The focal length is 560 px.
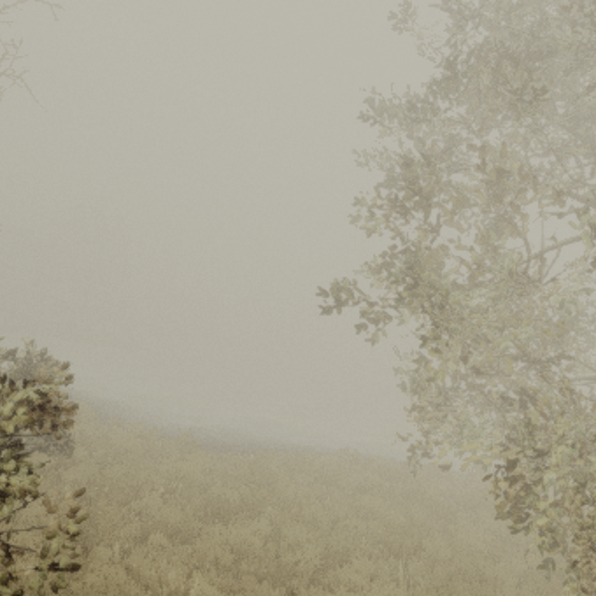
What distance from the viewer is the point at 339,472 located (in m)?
15.1

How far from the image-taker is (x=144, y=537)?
9.04 meters

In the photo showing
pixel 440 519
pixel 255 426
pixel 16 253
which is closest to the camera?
pixel 440 519

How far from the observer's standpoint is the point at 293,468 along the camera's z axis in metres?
15.6

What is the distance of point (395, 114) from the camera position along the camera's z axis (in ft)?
36.9

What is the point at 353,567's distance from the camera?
29.2ft

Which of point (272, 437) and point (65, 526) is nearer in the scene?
point (65, 526)

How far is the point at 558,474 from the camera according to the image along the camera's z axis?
7.52 metres

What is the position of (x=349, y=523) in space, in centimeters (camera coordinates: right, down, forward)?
(89, 398, 1115)

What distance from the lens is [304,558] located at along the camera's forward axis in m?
9.37

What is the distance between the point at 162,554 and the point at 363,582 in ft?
9.35

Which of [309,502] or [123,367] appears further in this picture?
[123,367]

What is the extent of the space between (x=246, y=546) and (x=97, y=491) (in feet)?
9.22

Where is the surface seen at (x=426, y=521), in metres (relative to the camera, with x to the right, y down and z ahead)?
(2.68, 4.59, 13.08)

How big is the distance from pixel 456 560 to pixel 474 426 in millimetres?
2487

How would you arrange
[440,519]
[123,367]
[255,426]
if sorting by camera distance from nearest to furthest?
[440,519]
[255,426]
[123,367]

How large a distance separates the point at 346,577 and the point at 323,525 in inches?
87.9

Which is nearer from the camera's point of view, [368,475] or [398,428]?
[368,475]

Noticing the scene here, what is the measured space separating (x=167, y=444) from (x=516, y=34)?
1296 cm

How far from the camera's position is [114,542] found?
872cm
